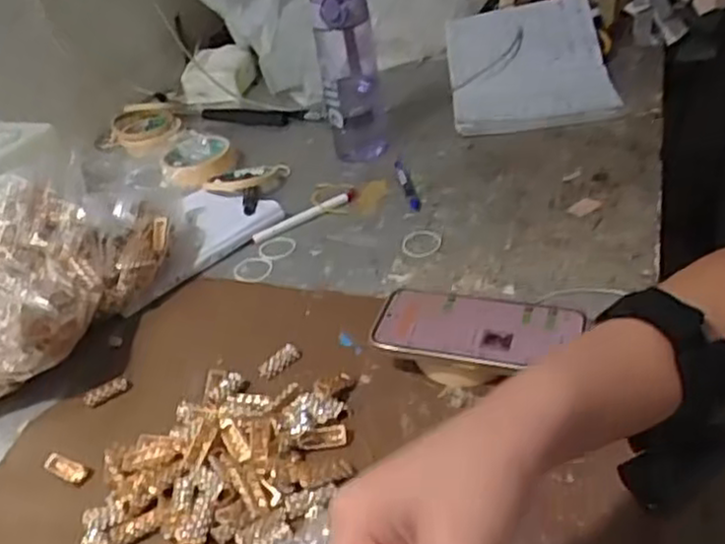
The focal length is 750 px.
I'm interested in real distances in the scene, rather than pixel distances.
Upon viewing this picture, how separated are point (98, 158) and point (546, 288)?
680mm

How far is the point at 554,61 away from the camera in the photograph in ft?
3.556

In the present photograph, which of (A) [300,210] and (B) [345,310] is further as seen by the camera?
(A) [300,210]

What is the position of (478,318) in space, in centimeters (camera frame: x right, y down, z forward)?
(8.9, 3.6, 58.0)

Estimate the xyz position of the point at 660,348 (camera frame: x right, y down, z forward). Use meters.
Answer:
(0.145, 0.037, 0.366)

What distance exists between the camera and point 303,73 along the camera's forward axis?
115.7 cm

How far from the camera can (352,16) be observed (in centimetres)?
85.6

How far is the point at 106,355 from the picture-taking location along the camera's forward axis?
0.684 meters

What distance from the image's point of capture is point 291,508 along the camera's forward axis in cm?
49.2

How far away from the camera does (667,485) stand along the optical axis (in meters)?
0.381

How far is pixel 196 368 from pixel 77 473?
0.136m

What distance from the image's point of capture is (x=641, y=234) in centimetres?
70.9

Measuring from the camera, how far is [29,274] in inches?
25.54

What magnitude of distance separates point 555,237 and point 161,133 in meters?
0.606

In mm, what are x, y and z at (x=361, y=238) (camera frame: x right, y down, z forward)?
(-2, -35, 792)

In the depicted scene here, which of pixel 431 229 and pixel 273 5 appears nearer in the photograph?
pixel 431 229

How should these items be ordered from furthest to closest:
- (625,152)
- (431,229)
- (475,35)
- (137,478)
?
(475,35) > (625,152) > (431,229) > (137,478)

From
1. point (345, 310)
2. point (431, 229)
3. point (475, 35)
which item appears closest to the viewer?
point (345, 310)

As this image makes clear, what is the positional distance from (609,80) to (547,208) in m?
0.347

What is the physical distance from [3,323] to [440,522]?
1.363 feet

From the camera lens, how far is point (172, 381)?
636 mm

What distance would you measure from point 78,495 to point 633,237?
20.77 inches
